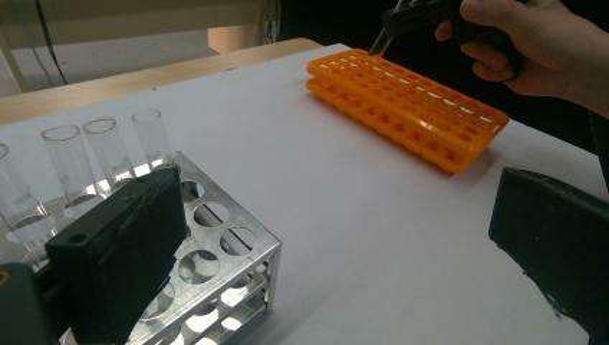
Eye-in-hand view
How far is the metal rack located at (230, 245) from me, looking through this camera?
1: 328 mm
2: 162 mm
2
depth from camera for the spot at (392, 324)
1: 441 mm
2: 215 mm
2
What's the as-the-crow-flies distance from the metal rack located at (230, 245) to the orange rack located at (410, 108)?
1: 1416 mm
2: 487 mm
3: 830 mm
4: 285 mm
4
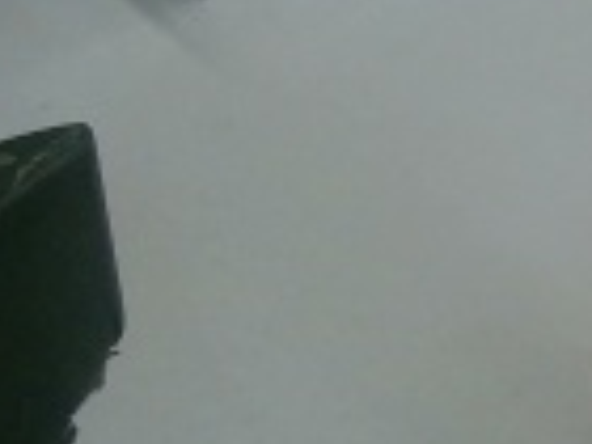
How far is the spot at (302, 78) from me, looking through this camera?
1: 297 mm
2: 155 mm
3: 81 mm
1
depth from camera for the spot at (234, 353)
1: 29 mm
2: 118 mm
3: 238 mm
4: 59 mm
3
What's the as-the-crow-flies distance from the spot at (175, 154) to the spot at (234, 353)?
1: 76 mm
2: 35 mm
1
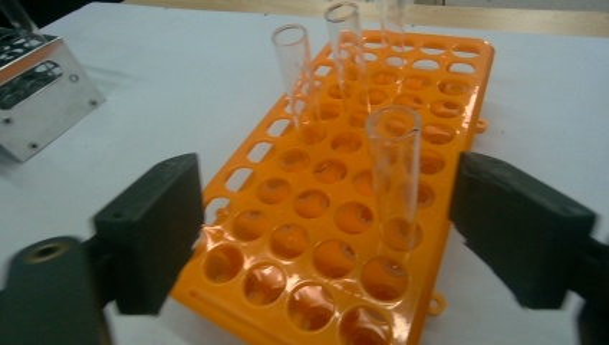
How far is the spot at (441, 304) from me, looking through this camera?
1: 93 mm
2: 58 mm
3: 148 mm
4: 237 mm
3
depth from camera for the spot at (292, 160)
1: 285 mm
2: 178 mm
2
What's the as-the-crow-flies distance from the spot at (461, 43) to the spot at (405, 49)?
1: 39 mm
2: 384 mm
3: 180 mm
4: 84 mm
1
